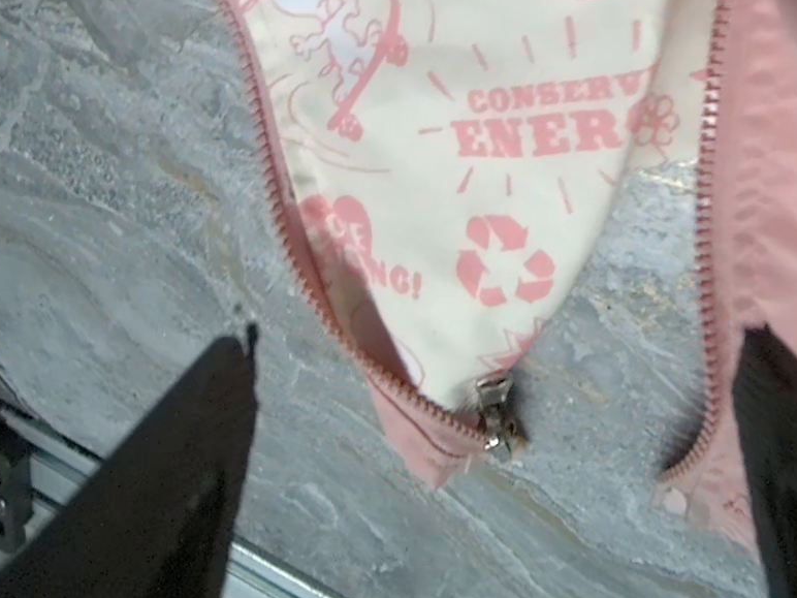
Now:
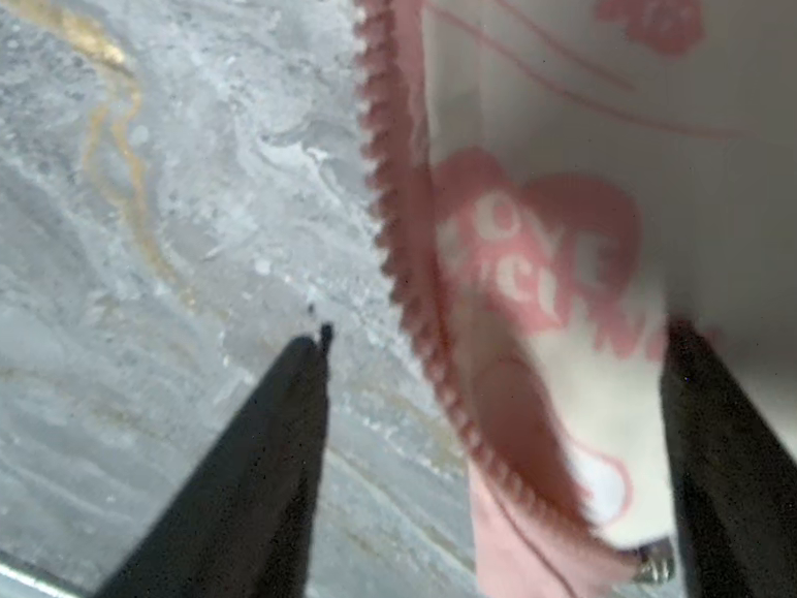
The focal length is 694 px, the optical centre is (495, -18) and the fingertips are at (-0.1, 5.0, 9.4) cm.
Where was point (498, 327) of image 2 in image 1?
[355, 284]
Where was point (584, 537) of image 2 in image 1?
[417, 396]
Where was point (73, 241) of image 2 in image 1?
[212, 293]
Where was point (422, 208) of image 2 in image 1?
[298, 225]
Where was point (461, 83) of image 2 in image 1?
[300, 166]
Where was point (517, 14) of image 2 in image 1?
[310, 133]
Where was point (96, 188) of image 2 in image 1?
[216, 260]
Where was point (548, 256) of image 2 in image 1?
[354, 241]
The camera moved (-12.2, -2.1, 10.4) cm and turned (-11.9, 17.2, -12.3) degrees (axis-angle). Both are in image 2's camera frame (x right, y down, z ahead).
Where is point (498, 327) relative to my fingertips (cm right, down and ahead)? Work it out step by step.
In image 1: (355, 284)
Lens distortion: small
Corrected for the turn = (355, 284) rotated by (11.9, -17.2, 12.3) degrees = (83, 90)
Disparity in x = 83 - 498 = -415 px
Pixels from centre = 83 - 495 = -412 px
Depth = (focal length * move right - pixels from centre * move ahead) / disparity = (694 * (-12.2) - (-412) * 10.4) / (-415) = (-8466.8 - (-4284.8)) / (-415) = -4182 / (-415) = 10.1 cm
Right of the camera: about 0.1 cm
Down from the camera: about 4.7 cm
Offset = (right, down, depth) - fingertips = (0.1, 4.7, 10.1) - (-0.1, 5.0, 9.4) = (0.2, -0.3, 0.7) cm
Is that point where the fingertips would close? maybe
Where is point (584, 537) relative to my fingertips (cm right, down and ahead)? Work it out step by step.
In image 1: (417, 396)
Lens distortion: small
Corrected for the turn = (417, 396) rotated by (11.9, -17.2, 12.3) degrees = (137, 202)
Disparity in x = 137 - 584 = -447 px
Pixels from centre = 137 - 495 = -358 px
Depth = (focal length * move right - pixels from centre * move ahead) / disparity = (694 * (-12.2) - (-358) * 10.4) / (-447) = (-8466.8 - (-3723.2)) / (-447) = -4743.6 / (-447) = 10.6 cm
Right of the camera: about 1.4 cm
Down from the camera: about 8.0 cm
Offset = (right, down, depth) - fingertips = (1.4, 8.0, 10.6) - (-0.1, 5.0, 9.4) = (1.5, 3.0, 1.2) cm
Is that point where the fingertips would close? no
